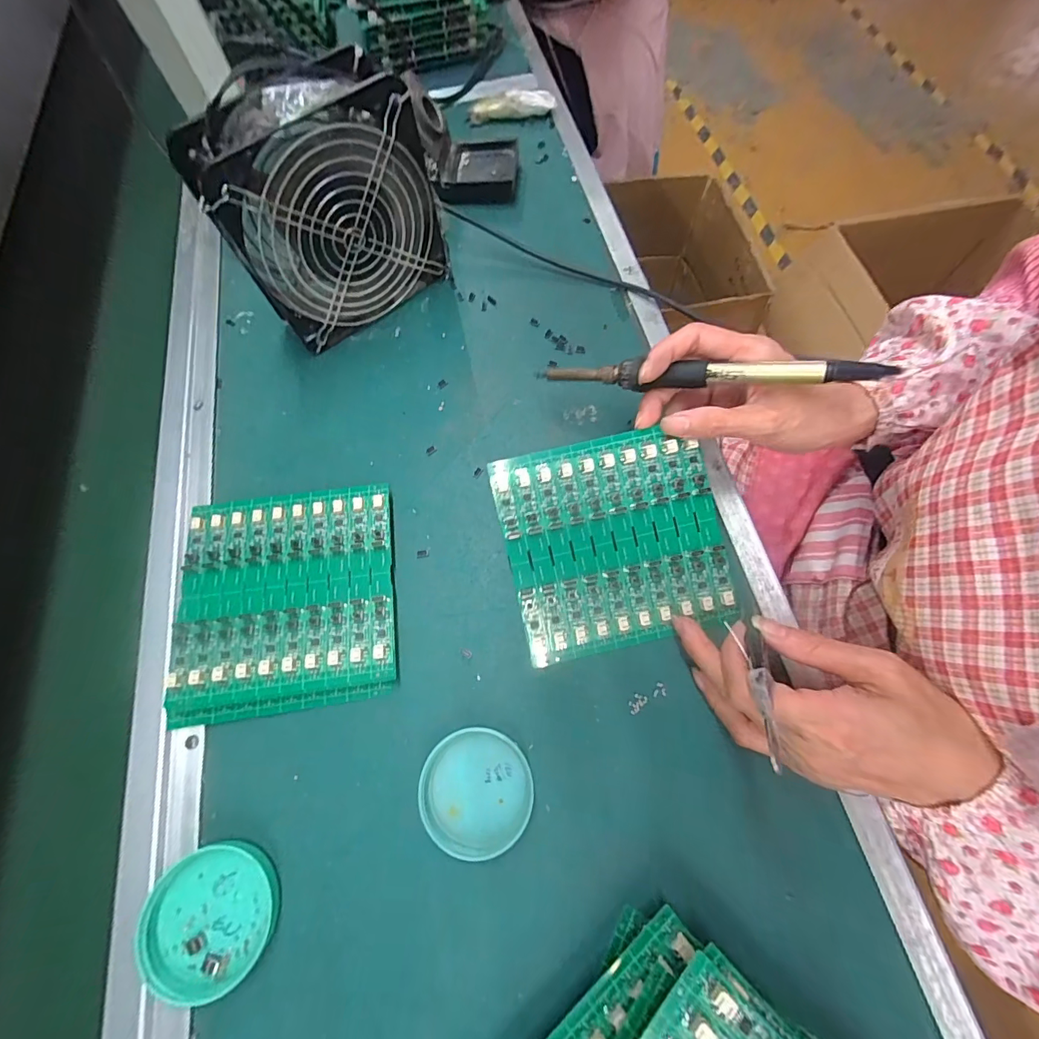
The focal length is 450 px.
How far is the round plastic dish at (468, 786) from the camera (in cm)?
26.5
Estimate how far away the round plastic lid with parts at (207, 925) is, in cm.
24.6
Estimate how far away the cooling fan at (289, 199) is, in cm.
34.7
